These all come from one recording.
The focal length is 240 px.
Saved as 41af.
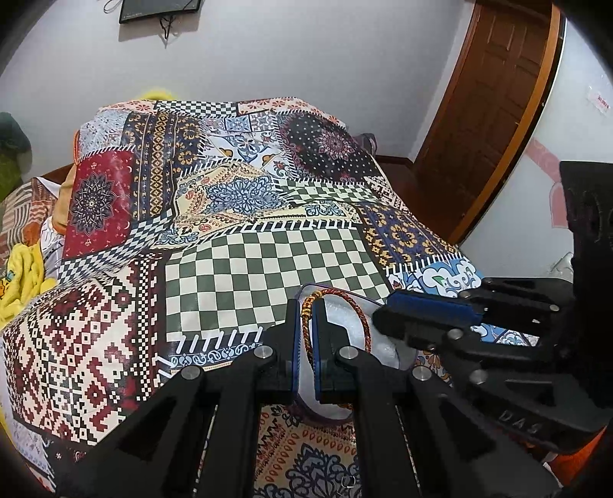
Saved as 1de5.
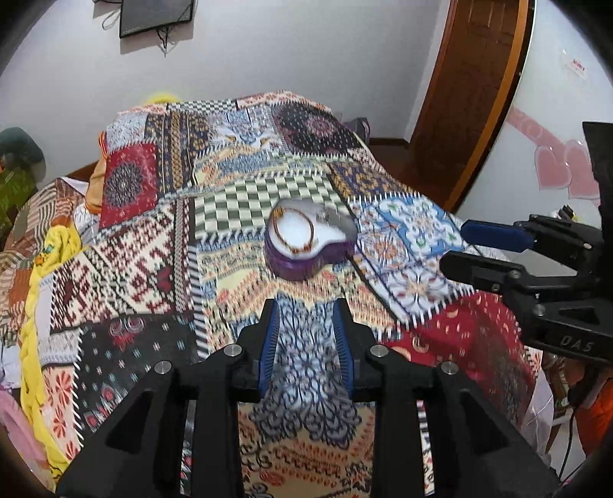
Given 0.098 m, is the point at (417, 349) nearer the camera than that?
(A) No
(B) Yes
A
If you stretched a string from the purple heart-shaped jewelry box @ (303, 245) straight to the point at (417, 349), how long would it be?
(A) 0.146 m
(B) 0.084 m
A
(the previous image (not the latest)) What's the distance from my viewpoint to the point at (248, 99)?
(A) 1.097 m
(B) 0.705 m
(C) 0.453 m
A
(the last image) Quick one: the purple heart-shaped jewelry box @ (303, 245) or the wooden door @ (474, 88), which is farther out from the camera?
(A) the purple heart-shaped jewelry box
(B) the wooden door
B
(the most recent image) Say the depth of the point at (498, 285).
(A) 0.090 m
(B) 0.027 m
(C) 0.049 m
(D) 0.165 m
A
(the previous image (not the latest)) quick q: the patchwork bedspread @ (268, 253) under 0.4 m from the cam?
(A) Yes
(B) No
A
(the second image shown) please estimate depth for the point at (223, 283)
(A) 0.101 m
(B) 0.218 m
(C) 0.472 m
B
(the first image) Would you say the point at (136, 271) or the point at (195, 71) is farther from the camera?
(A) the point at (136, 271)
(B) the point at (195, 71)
B
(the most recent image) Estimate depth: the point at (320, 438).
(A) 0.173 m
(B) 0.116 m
B
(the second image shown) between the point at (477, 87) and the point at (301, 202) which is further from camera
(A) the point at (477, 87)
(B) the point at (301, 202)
A
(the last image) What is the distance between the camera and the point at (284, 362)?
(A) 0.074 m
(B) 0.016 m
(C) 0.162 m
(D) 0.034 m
C
